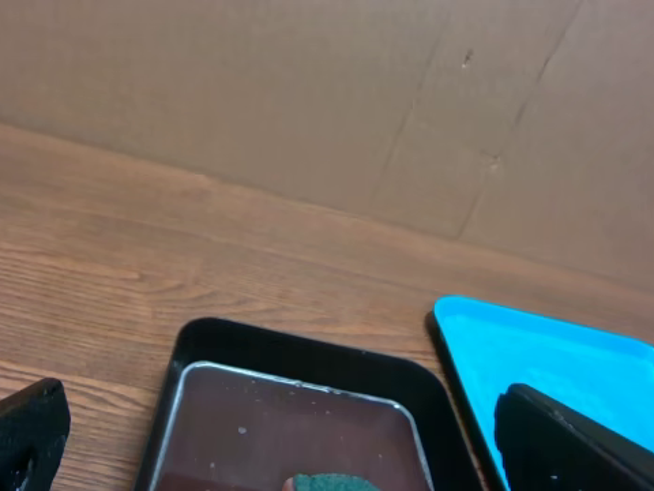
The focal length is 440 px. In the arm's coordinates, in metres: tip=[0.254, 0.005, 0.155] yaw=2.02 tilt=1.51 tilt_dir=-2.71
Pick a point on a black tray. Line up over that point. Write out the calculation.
Black tray: pixel (229, 343)
Where the gripper would land: below the image
Offset right in the image ≈ 0.002 m
Offset up in the image ≈ 0.171 m
Image right, in the arm's axes = (cos(yaw), sin(yaw)) = (cos(2.02), sin(2.02)) = (-0.434, 0.901)
Image up, in the arm's axes = (-sin(yaw), cos(yaw)) = (-0.901, -0.434)
Move = offset right × image right + offset up × image up = 0.002 × (-0.434, 0.901) + 0.171 × (-0.901, -0.434) = (-0.155, -0.072) m
Goal = tip + move = (0.254, 0.005) + (-0.155, -0.072) = (0.099, -0.067) m
Length of the move = √((-0.155)² + (-0.072)²) = 0.171 m
Lined up before moving (within 0.02 m)? 0.171 ≥ 0.02, so no
